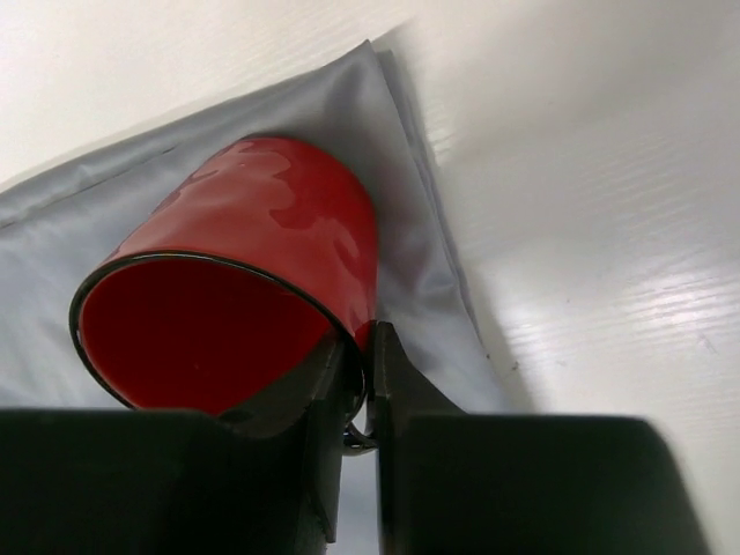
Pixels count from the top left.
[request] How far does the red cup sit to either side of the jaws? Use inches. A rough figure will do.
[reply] left by 1 inch
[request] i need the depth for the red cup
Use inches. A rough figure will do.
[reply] 5 inches
